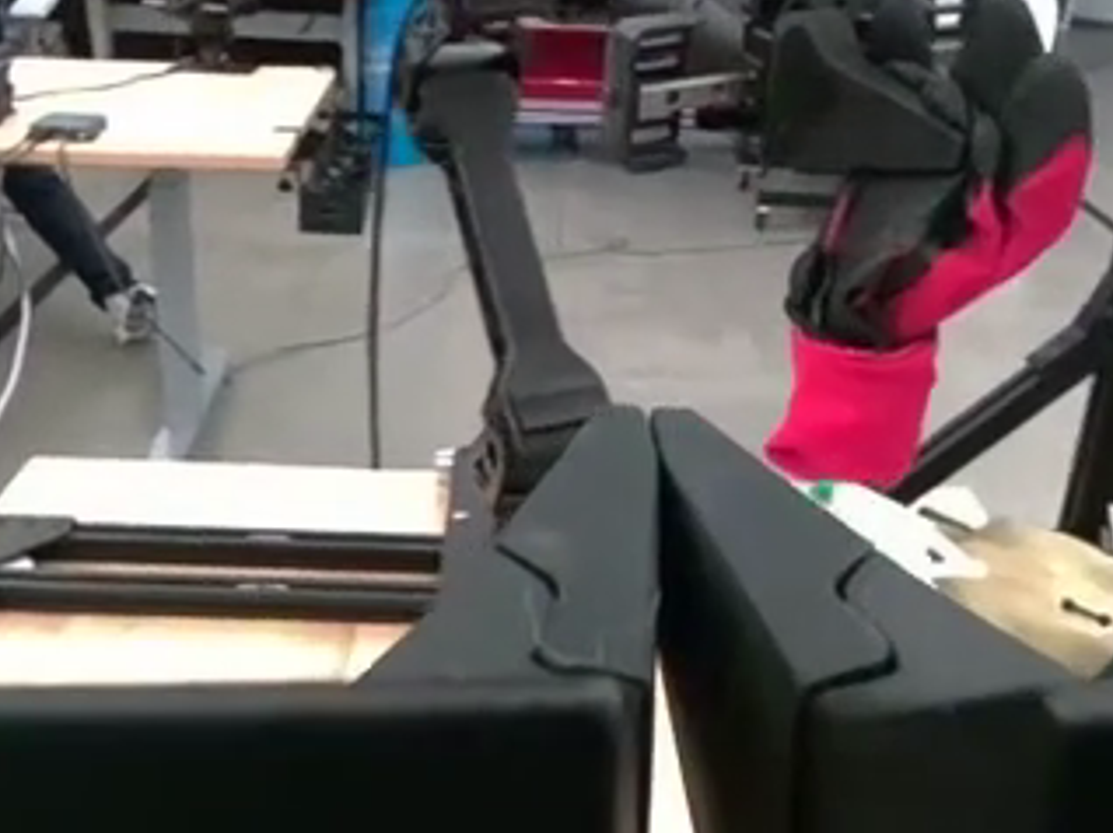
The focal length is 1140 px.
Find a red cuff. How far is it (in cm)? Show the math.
Position in the image: (845, 439)
Edge pixels: (787, 400), (923, 417)
Apparent size = √((923 − 787)² + (417 − 400)²) = 137 px
Real size ≈ 4.9 cm
Distance from the camera = focal length × real size / apparent size = 1140 × 4.9 / 137 = 40.8 cm
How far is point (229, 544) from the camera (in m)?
0.78
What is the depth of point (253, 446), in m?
2.50
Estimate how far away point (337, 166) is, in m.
2.27
